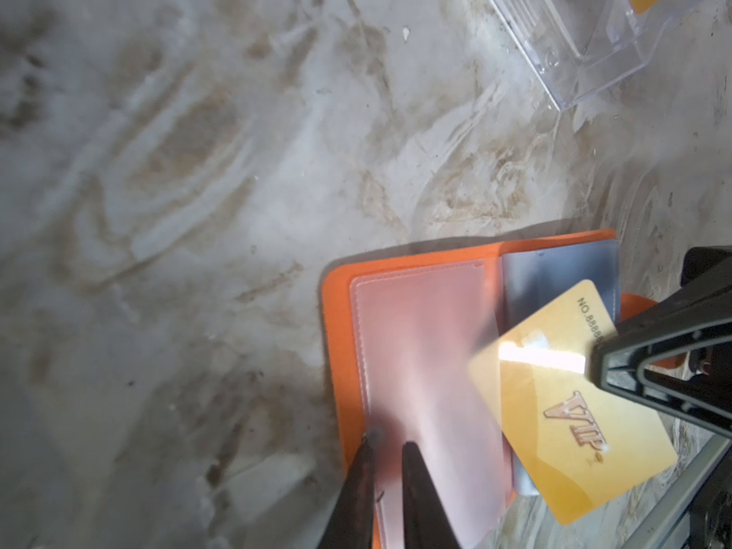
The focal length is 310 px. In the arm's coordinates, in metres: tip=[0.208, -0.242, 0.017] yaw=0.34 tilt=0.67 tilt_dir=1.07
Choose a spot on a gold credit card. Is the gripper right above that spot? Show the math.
Gold credit card: pixel (572, 417)
Going straight down, the gripper lands at: (380, 463)
Offset right in the image: about 0.075 m
Offset up in the image: about 0.002 m
Image right, in the arm's axes = (cos(yaw), sin(yaw)) = (cos(0.34), sin(0.34)) = (0.943, 0.333)
Image up, in the arm's axes = (-sin(yaw), cos(yaw)) = (-0.333, 0.943)
Move = offset right * image right + offset up * image up = 0.075 * (0.943, 0.333) + 0.002 * (-0.333, 0.943) = (0.070, 0.027) m
New position = tip + move = (0.208, -0.242) + (0.070, 0.027) = (0.278, -0.215) m
Distance to move = sqrt(0.070^2 + 0.027^2) = 0.075 m
Lined up (within 0.02 m)? 0.075 >= 0.02, so no
